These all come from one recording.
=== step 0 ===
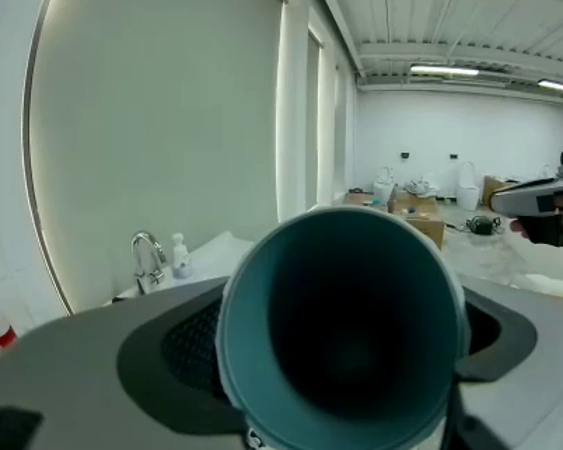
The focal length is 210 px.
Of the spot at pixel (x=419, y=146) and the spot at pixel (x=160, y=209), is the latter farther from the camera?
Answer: Nope.
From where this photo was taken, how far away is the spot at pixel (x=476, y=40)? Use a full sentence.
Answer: From the look of it, the spot at pixel (x=476, y=40) is 1.33 metres from the camera.
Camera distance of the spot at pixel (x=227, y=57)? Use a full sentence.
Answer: In camera coordinates, the spot at pixel (x=227, y=57) has a depth of 0.98 metres.
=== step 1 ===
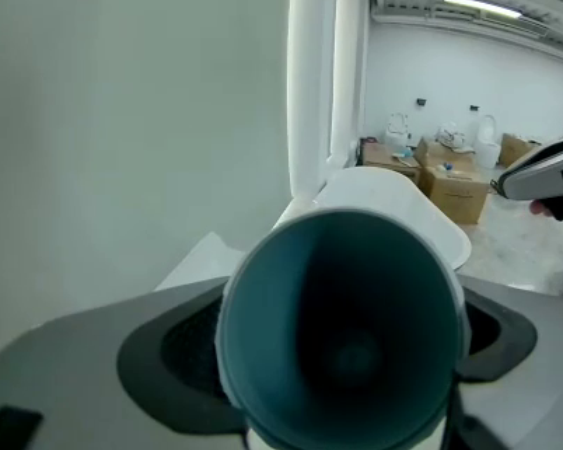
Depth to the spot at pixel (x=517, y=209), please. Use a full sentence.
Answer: The z-distance from the camera to the spot at pixel (x=517, y=209) is 1.50 metres.
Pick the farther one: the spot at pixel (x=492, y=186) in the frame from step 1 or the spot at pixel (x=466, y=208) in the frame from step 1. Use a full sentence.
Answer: Checking the spot at pixel (x=492, y=186) in the frame from step 1 against the spot at pixel (x=466, y=208) in the frame from step 1, the farther from the camera turns out to be the spot at pixel (x=492, y=186) in the frame from step 1.
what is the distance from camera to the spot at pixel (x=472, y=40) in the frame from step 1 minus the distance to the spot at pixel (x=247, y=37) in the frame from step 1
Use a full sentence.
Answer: The difference in camera distance, the spot at pixel (x=472, y=40) in the frame from step 1 minus the spot at pixel (x=247, y=37) in the frame from step 1, is 1.18 metres.
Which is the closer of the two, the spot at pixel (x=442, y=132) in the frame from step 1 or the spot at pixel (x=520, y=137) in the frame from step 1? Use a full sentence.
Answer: Comparing the spot at pixel (x=442, y=132) in the frame from step 1 with the spot at pixel (x=520, y=137) in the frame from step 1, the nearer to the camera is the spot at pixel (x=442, y=132) in the frame from step 1.
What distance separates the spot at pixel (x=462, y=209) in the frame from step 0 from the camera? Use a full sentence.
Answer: The spot at pixel (x=462, y=209) in the frame from step 0 appears at a camera distance of 3.08 metres.
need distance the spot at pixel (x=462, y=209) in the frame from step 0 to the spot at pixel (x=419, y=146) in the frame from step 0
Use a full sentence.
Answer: Taking depth into account, the spot at pixel (x=462, y=209) in the frame from step 0 and the spot at pixel (x=419, y=146) in the frame from step 0 are 1.63 metres apart.
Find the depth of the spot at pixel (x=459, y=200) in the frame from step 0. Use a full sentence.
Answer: The spot at pixel (x=459, y=200) in the frame from step 0 sits 3.20 metres from the camera.
